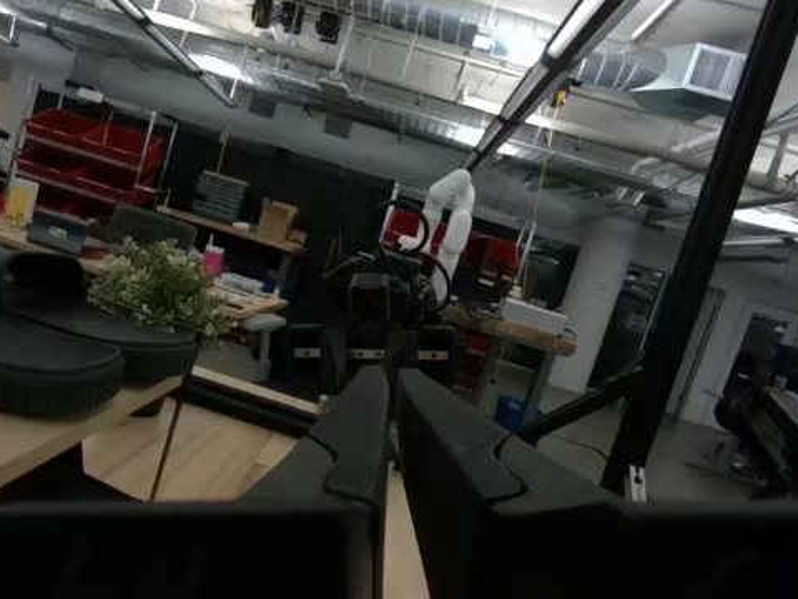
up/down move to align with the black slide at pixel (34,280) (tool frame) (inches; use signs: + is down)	2.5
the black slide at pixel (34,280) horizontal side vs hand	left
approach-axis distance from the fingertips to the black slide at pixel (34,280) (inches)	11.2
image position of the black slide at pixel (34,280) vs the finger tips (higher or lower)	higher
